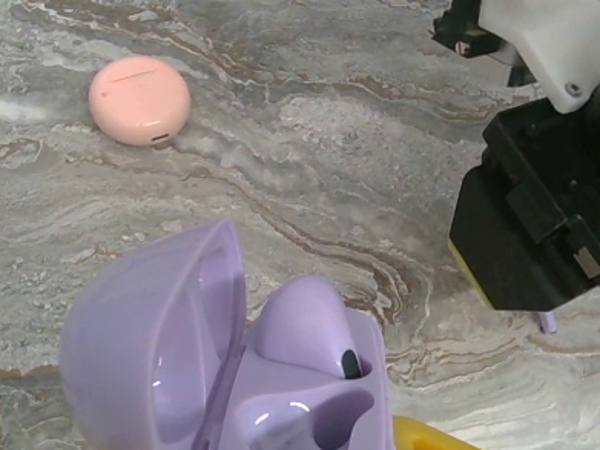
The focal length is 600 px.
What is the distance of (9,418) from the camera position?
0.738ft

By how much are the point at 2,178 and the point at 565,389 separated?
277 mm

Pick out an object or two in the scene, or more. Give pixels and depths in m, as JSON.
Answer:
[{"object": "salmon-pink case", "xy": [141, 99], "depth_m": 0.291}, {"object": "lid", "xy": [154, 360], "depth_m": 0.063}, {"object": "seated earbud", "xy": [307, 320], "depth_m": 0.078}]

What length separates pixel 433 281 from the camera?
29.2 cm

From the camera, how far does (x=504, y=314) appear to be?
11.40 inches

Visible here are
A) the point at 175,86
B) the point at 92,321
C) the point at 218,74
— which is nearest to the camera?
the point at 92,321

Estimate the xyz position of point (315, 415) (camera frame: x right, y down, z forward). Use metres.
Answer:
(0.002, 0.023, 0.073)

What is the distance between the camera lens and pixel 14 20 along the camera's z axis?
32.8 cm

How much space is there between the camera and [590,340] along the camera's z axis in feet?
0.96

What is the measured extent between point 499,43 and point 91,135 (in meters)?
0.19

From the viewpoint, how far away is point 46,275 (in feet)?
0.84

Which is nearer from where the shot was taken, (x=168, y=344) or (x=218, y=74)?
(x=168, y=344)

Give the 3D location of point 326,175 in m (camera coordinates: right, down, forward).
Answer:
(0.013, -0.025, 0.313)

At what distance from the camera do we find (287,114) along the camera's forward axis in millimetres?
330

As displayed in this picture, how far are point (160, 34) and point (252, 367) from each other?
30.5 centimetres

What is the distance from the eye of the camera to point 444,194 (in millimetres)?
321

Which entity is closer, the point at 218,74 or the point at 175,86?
the point at 175,86

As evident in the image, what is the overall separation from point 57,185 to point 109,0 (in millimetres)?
132
